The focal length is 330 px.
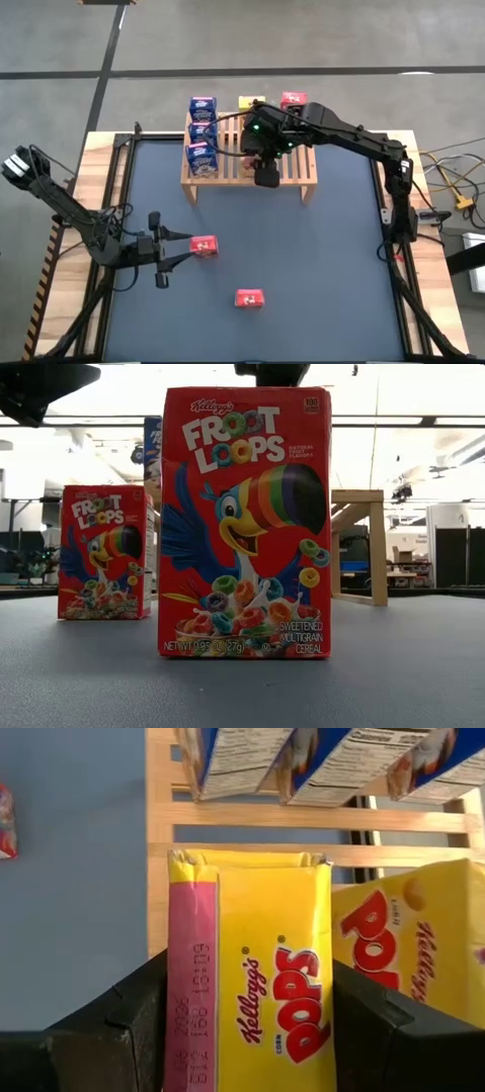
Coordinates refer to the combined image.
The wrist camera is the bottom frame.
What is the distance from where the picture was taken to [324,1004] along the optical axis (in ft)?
0.271

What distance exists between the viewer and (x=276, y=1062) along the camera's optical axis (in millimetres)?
80

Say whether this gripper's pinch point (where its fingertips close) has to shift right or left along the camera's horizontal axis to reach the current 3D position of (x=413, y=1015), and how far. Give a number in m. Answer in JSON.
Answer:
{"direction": "right", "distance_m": 0.031}

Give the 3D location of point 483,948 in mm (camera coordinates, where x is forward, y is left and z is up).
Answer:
(98, -67, -11)

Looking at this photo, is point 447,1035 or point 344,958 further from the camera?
point 344,958

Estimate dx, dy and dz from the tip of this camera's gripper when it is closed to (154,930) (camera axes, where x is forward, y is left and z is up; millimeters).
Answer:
(86, 55, 5)

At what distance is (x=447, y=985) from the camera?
104 mm

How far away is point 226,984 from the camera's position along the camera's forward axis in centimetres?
8.0

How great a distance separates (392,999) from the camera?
0.235ft

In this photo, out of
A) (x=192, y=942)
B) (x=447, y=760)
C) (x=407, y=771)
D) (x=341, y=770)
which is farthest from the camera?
(x=407, y=771)

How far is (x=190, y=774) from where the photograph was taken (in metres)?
0.199

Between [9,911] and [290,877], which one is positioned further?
[9,911]

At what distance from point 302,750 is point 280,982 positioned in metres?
0.148

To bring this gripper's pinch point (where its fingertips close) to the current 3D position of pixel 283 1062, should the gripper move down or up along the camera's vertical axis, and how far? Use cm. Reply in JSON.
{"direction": "down", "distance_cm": 1.9}

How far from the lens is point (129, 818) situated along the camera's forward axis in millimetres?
363

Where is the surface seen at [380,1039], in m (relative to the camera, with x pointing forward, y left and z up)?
(0.065, -0.026, -0.025)

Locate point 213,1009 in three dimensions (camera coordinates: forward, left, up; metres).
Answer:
(0.079, 0.007, -0.024)

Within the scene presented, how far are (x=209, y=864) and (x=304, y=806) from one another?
0.165m

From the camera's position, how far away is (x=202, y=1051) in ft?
0.255

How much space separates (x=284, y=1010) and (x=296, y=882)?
0.104ft

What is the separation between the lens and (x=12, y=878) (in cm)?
32.3

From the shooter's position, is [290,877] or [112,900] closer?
[290,877]

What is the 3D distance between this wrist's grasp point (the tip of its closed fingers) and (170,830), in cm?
12.5

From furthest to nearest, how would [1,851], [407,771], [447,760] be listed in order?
[1,851] > [407,771] > [447,760]

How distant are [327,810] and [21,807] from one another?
314mm

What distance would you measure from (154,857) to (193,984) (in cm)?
13.9

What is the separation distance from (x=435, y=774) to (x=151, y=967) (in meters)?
0.214
